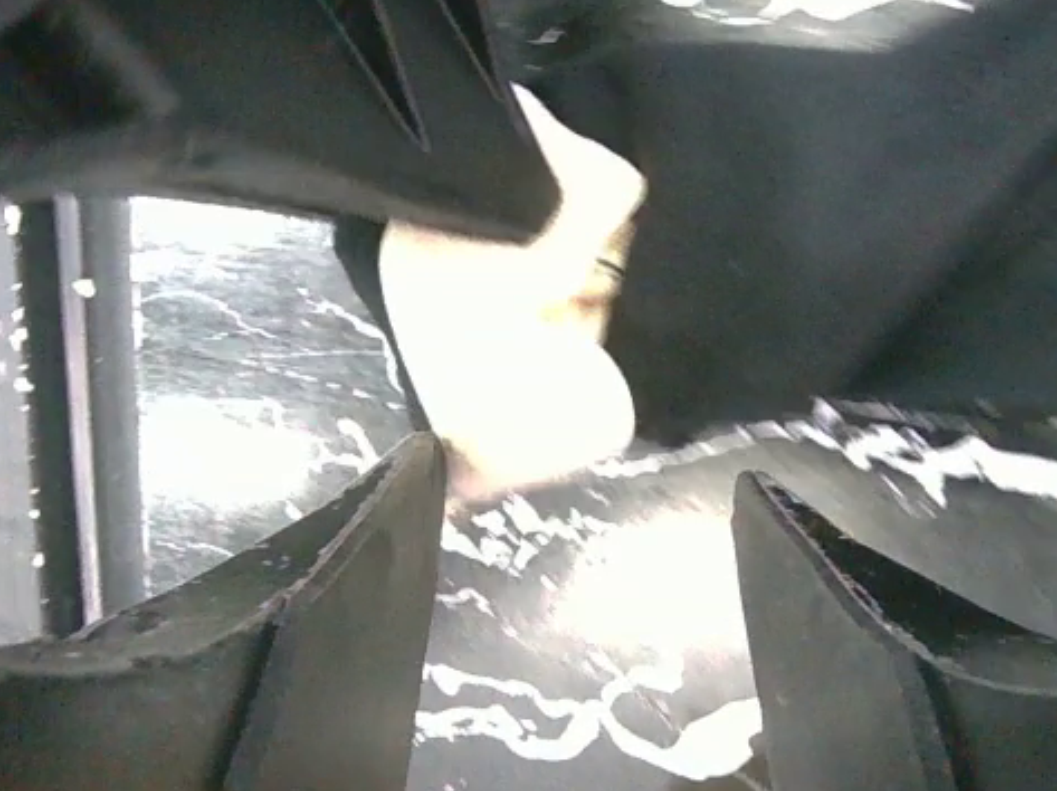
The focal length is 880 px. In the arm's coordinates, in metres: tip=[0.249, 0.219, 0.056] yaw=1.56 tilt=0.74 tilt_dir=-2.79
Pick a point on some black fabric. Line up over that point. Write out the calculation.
Black fabric: at (1029, 208)
Spot straight below the gripper: (649, 429)
Gap right in the picture: about 0.069 m
Gap up in the picture: about 0.047 m
Picture right, in the arm's axes = (cos(yaw), sin(yaw)) = (cos(1.56), sin(1.56)) = (0.011, 1.000)
Picture up, in the arm's axes = (-sin(yaw), cos(yaw)) = (-1.000, 0.011)
Move = gap right * picture right + gap up * picture up = 0.069 * (0.011, 1.000) + 0.047 * (-1.000, 0.011) = (-0.046, 0.070) m
Goal = tip + move = (0.249, 0.219) + (-0.046, 0.070) = (0.203, 0.289) m
Length of the move = sqrt((-0.046)^2 + 0.070^2) = 0.084 m
Lined up before the move (within 0.02 m)? 0.084 >= 0.02, so no
